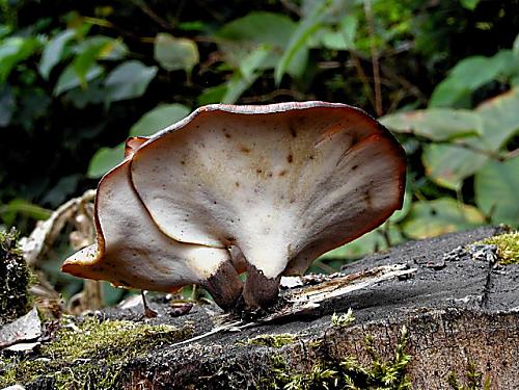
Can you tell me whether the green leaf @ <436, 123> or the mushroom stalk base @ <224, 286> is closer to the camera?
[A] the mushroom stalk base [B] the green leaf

[A]

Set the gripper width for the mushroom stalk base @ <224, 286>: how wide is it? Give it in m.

0.013 m.

